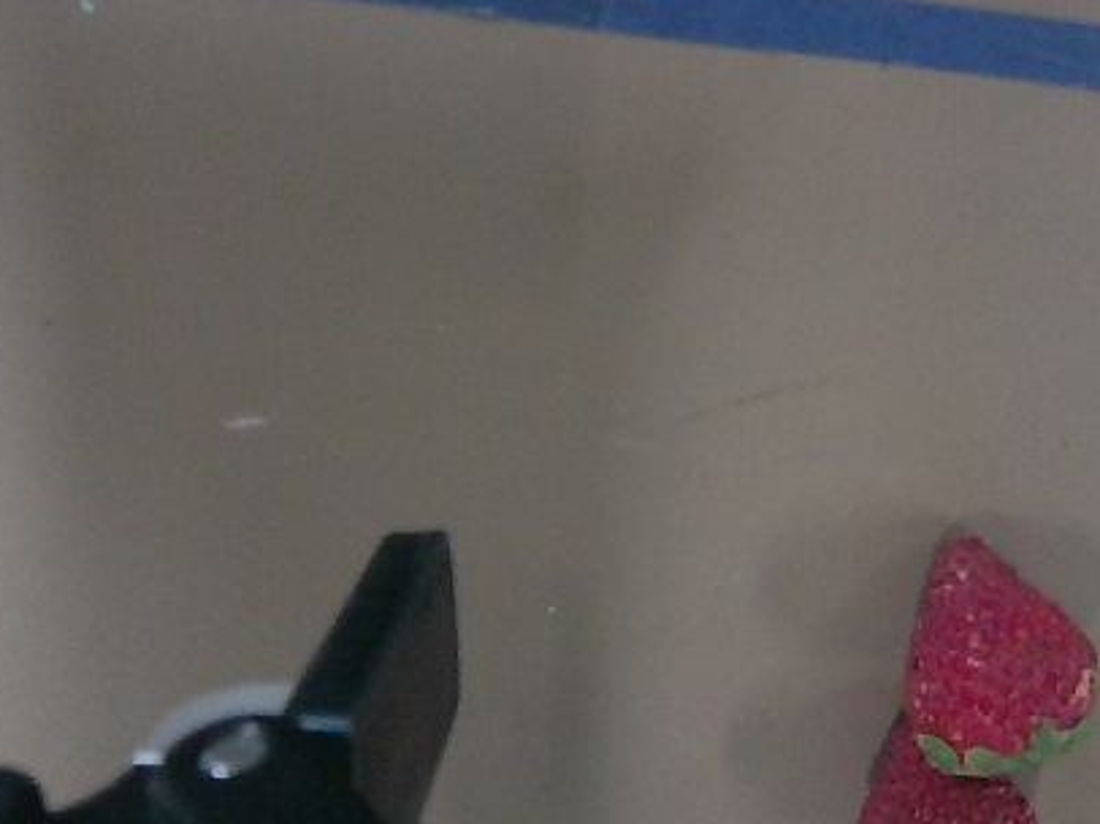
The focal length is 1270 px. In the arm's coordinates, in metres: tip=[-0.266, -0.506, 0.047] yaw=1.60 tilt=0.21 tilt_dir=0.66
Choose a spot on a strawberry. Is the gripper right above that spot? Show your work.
Strawberry: at (1003, 668)
Spot straight below the gripper: (778, 384)
Gap right in the picture: about 0.032 m
Gap up in the picture: about -0.041 m
Picture right, in the arm's axes = (cos(yaw), sin(yaw)) = (cos(1.60), sin(1.60)) = (-0.029, 1.000)
Picture up, in the arm's axes = (-sin(yaw), cos(yaw)) = (-1.000, -0.029)
Move = gap right * picture right + gap up * picture up = 0.032 * (-0.029, 1.000) + (-0.041) * (-1.000, -0.029) = (0.040, 0.033) m
New position = tip + move = (-0.266, -0.506) + (0.040, 0.033) = (-0.226, -0.473) m
Length of the move = sqrt(0.040^2 + 0.033^2) = 0.052 m
Lined up (within 0.02 m)? 0.052 >= 0.02, so no
